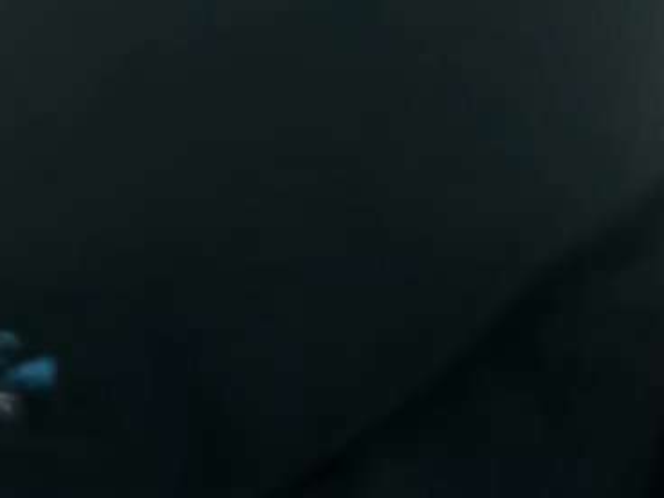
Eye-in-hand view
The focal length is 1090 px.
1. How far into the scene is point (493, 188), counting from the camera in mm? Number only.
358
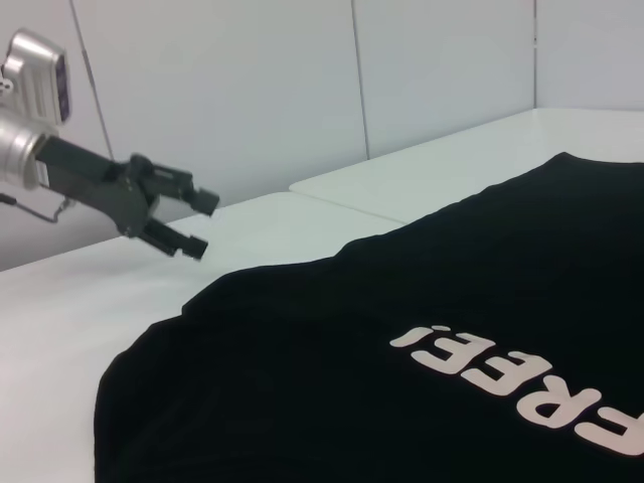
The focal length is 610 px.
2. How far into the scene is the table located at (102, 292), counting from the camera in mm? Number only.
628
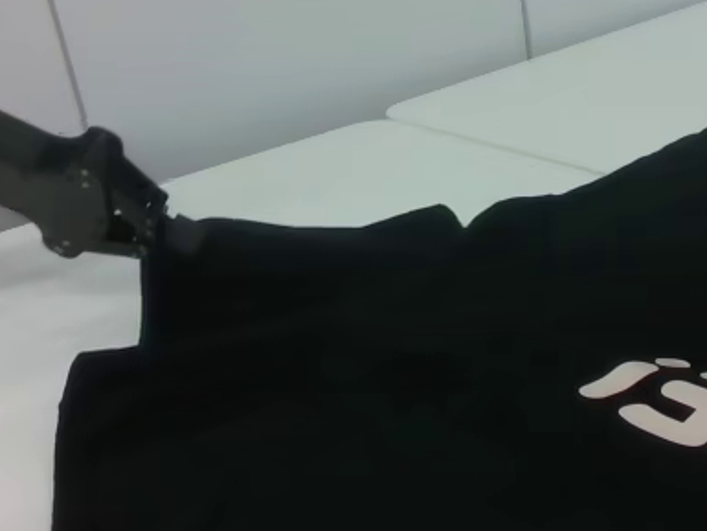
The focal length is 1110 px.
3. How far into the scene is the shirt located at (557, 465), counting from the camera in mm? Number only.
394
